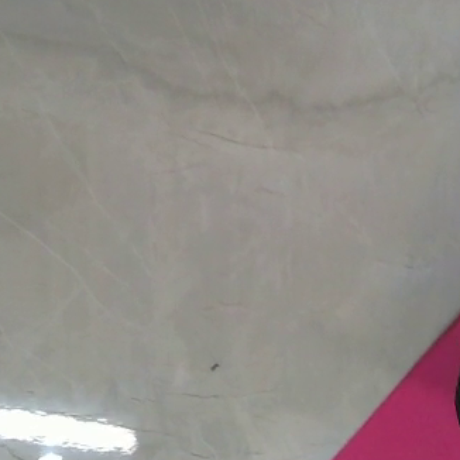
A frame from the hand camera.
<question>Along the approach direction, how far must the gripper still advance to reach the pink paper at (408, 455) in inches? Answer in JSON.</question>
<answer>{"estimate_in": 4.2}</answer>
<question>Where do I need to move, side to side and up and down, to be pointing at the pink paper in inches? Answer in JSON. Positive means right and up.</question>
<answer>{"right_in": 4.3, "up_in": -6.5}</answer>
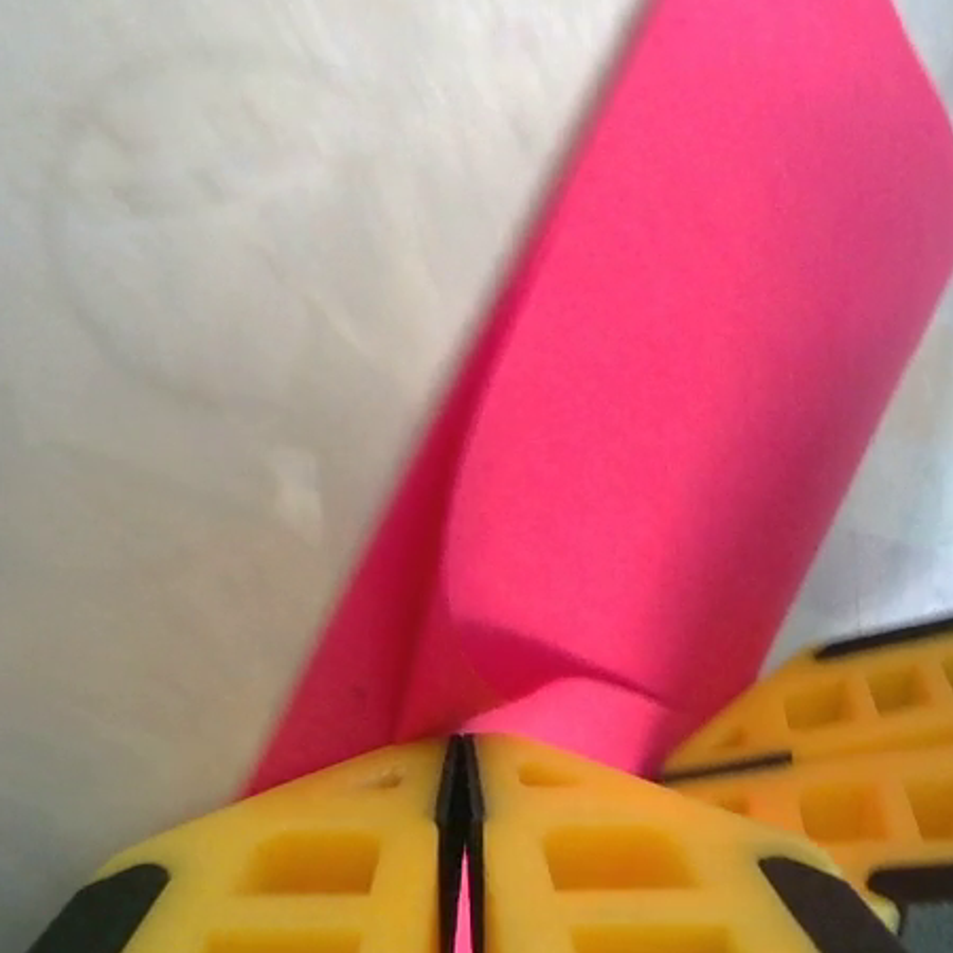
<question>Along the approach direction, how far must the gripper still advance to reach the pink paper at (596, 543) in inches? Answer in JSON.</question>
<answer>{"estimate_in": 0.7}</answer>
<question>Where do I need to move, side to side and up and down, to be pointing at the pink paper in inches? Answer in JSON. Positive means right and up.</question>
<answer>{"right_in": 0.7, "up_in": 0.7}</answer>
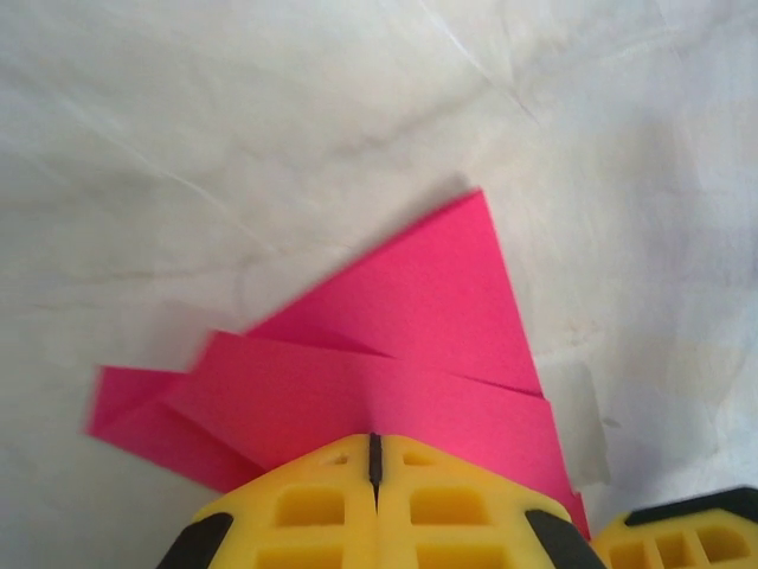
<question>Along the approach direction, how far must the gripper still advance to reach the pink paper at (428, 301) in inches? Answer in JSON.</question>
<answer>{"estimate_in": 0.8}</answer>
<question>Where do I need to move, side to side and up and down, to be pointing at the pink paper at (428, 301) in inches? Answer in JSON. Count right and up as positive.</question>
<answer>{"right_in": 0.4, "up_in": 1.0}</answer>
